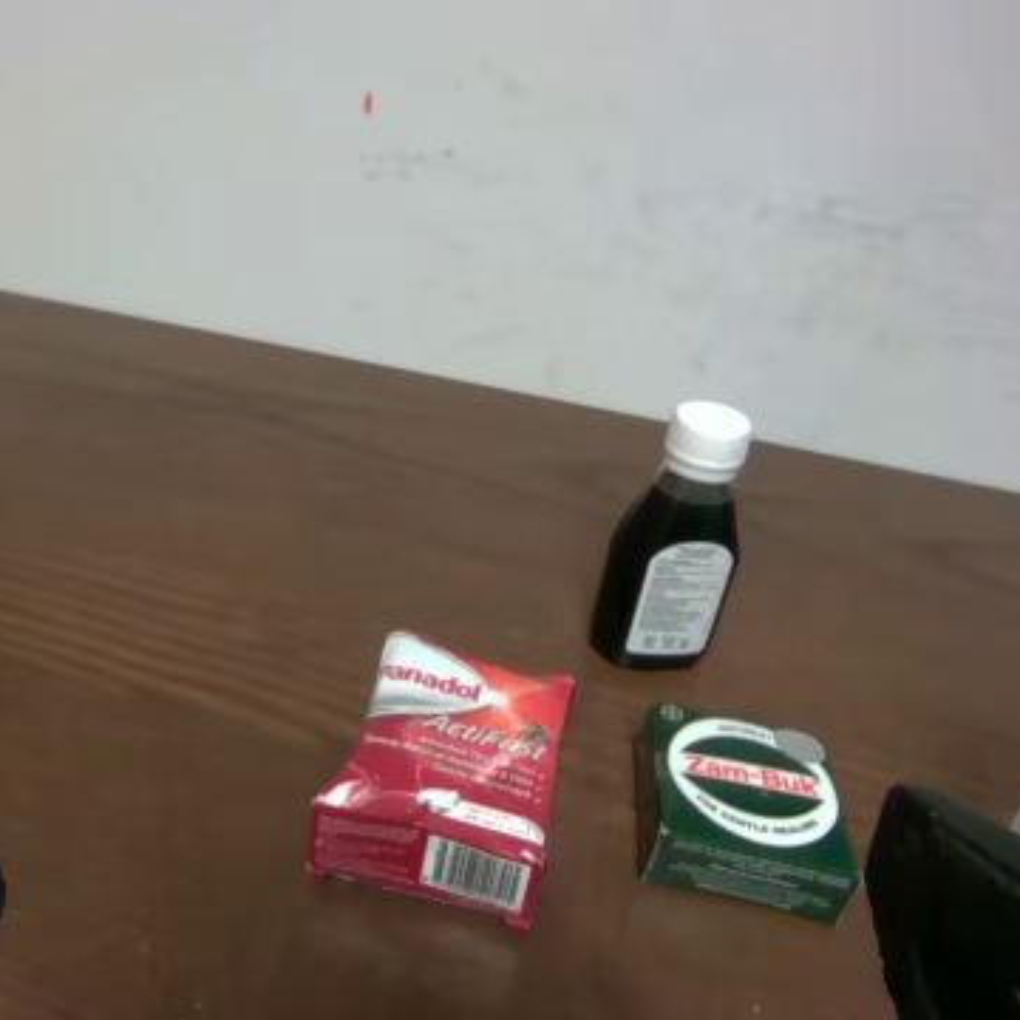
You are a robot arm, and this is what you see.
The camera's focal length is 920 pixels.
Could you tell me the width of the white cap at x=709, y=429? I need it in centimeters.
Best guess: 2.9 centimeters.

